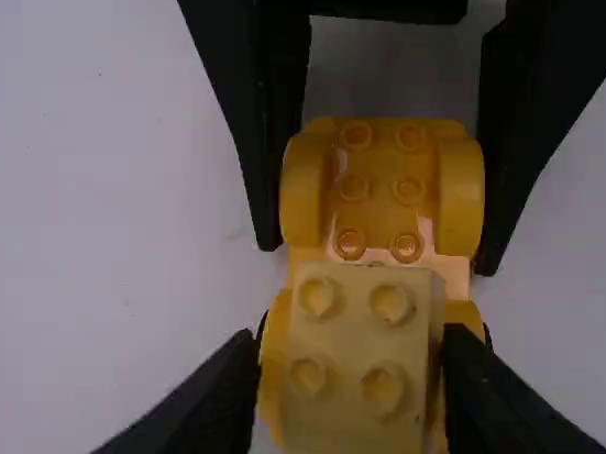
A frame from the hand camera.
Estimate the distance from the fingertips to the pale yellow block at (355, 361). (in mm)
13
